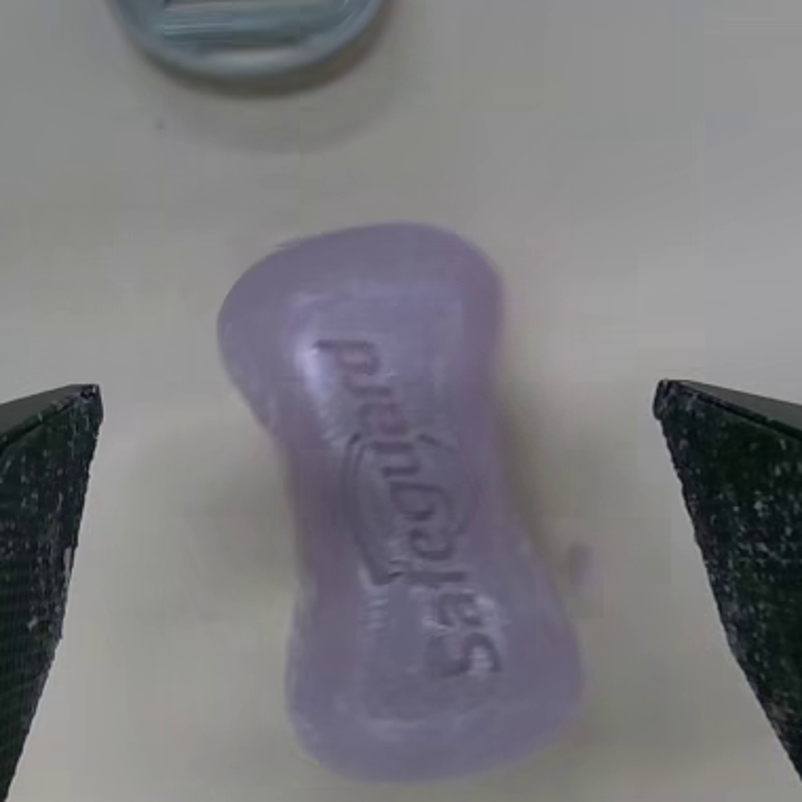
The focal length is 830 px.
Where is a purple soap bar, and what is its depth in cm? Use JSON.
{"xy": [433, 644], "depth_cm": 11.2}
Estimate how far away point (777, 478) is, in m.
0.08
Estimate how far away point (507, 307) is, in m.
0.14
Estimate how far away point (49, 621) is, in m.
0.09
